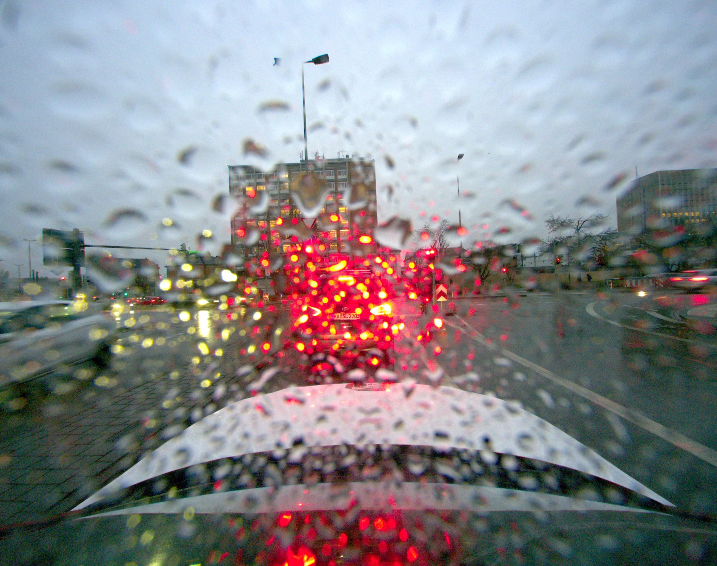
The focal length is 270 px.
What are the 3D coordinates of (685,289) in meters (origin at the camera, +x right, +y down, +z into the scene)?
(21.22, 0.50, 17.71)

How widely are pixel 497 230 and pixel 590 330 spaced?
5348 millimetres

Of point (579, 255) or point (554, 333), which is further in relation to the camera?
point (579, 255)

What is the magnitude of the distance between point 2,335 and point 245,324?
25.2 m

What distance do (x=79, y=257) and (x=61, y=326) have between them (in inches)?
756

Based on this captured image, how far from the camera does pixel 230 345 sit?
6.32 m

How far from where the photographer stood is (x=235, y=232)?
78.4 m

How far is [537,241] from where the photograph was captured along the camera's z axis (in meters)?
46.8

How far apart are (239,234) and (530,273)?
75.0 m

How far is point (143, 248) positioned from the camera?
22.1m

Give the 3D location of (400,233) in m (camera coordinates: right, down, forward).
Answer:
(2.16, -2.76, 15.77)

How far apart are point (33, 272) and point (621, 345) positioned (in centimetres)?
8425

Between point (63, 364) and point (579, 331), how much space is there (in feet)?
38.6

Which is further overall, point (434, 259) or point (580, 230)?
point (580, 230)

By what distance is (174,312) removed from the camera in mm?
52384

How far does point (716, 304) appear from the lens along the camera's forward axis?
1077 centimetres

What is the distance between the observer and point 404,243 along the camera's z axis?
1579cm

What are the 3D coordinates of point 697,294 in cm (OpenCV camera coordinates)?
(1854, 69, 1490)

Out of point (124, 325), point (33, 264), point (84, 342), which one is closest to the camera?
point (84, 342)

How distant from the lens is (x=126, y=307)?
5984 mm

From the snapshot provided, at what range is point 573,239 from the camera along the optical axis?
4242 cm

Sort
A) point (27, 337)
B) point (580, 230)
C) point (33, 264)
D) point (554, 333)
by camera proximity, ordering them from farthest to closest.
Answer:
point (33, 264) → point (580, 230) → point (554, 333) → point (27, 337)
